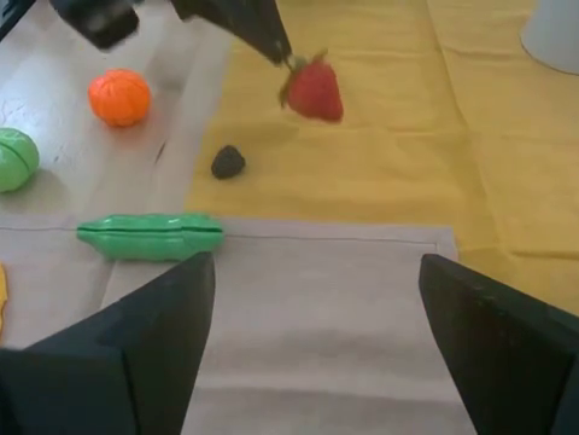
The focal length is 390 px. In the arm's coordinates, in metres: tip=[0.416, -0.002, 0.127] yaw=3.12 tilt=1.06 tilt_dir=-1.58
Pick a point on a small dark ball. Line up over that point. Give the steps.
Small dark ball: at (227, 167)
Going straight down, the gripper lands at: (304, 408)
Gap right in the picture ~ -0.053 m
Gap up in the picture ~ 0.167 m
Picture right, in the arm's axes = (cos(yaw), sin(yaw)) = (cos(3.12), sin(3.12)) = (-1.000, 0.022)
Picture up, in the arm's axes = (-sin(yaw), cos(yaw)) = (-0.022, -1.000)
Move = gap right * picture right + gap up * picture up = -0.053 * (-1.000, 0.022) + 0.167 * (-0.022, -1.000) = (0.049, -0.168) m
New position = tip + move = (0.416, -0.002) + (0.049, -0.168) = (0.465, -0.170) m
Distance to move = sqrt(0.049**2 + (-0.168)**2) = 0.175 m
Lined up to begin with (within 0.02 m)? 0.175 >= 0.02, so no
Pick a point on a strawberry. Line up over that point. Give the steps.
Strawberry: at (310, 96)
Going straight down, the gripper lands at: (304, 408)
Gap right in the picture ~ 0.007 m
Gap up in the picture ~ 0.137 m
Picture right, in the arm's axes = (cos(yaw), sin(yaw)) = (cos(3.12), sin(3.12)) = (-1.000, 0.022)
Picture up, in the arm's axes = (-sin(yaw), cos(yaw)) = (-0.022, -1.000)
Move = gap right * picture right + gap up * picture up = 0.007 * (-1.000, 0.022) + 0.137 * (-0.022, -1.000) = (-0.010, -0.137) m
New position = tip + move = (0.416, -0.002) + (-0.010, -0.137) = (0.406, -0.139) m
Distance to move = sqrt((-0.010)**2 + (-0.137)**2) = 0.137 m
Lined up to begin with (within 0.02 m)? 0.137 >= 0.02, so no
